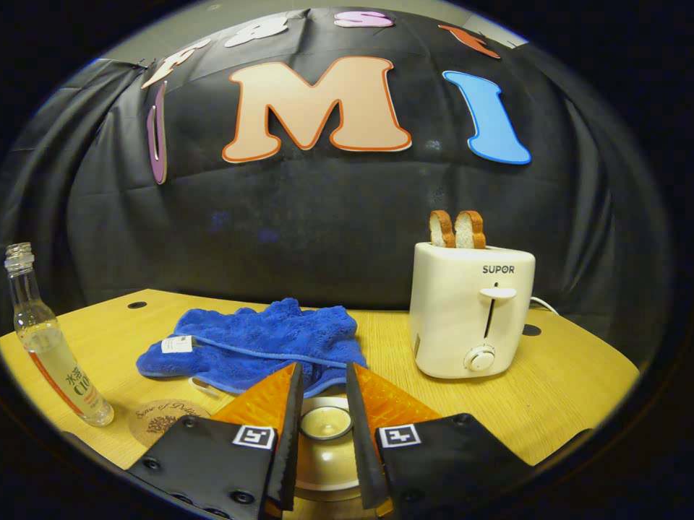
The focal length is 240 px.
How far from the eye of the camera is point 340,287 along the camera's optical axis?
479 millimetres

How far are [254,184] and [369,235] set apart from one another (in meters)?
0.260

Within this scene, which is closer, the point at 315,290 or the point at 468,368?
the point at 468,368

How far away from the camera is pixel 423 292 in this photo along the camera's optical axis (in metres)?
0.273

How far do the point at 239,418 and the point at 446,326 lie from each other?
0.702ft

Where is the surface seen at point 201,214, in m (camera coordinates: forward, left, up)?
(0.447, 0.333, 0.122)

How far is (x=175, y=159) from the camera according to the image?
0.405 meters

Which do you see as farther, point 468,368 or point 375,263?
point 375,263

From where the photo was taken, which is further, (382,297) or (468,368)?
(382,297)

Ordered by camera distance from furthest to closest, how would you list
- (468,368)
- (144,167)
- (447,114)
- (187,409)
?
(144,167) → (447,114) → (468,368) → (187,409)

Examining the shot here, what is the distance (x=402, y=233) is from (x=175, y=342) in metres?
0.431

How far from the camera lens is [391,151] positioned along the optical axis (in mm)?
387

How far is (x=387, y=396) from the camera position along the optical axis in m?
0.095

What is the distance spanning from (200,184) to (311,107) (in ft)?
1.015

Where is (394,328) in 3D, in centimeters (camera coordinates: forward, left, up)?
(40.5, -9.0, -14.3)

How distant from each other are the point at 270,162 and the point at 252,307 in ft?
1.198

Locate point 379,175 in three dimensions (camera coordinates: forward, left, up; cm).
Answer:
(40.1, -6.2, 17.8)

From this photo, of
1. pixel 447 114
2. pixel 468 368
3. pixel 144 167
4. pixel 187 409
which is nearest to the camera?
pixel 187 409

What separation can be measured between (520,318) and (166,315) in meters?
0.631

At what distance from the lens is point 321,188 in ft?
1.364

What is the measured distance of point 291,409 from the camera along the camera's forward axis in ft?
0.268

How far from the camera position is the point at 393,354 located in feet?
0.996

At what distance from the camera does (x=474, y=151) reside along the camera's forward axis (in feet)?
1.199
